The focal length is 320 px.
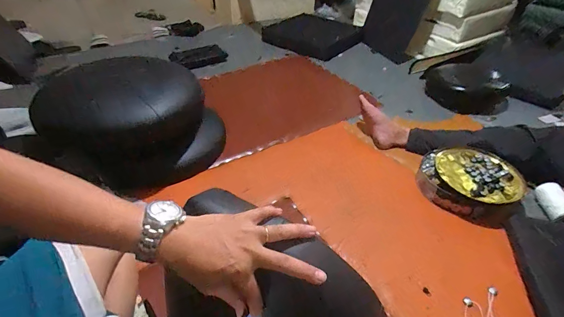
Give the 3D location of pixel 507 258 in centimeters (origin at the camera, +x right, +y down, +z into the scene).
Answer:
(60.3, 26.7, 86.4)

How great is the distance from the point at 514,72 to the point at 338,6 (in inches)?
46.39

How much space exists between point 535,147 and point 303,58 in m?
1.155

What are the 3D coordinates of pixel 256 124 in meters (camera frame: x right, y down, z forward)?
(-0.143, -0.188, 1.790)

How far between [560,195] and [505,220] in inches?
7.09

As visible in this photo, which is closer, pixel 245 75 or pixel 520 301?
pixel 520 301

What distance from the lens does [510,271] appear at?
0.825 metres

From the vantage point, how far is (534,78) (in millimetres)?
1809

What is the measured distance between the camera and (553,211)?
3.053ft

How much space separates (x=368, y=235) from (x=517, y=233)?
434 millimetres

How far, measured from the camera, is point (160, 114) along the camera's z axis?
101.4cm

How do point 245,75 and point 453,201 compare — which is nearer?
point 453,201

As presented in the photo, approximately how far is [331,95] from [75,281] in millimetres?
1487

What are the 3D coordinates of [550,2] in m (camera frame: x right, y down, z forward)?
(1.417, -0.827, 1.708)

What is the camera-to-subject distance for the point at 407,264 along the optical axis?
833mm

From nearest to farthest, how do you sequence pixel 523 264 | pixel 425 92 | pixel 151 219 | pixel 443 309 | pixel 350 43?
pixel 151 219
pixel 443 309
pixel 523 264
pixel 425 92
pixel 350 43

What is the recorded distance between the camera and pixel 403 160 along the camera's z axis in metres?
1.153

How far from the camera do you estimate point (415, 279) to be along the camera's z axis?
804 millimetres

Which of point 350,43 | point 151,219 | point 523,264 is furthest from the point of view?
point 350,43

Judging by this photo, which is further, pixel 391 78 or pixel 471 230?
pixel 391 78

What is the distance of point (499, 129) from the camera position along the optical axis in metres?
1.087

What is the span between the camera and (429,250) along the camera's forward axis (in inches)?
34.10

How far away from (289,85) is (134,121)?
3.015 feet
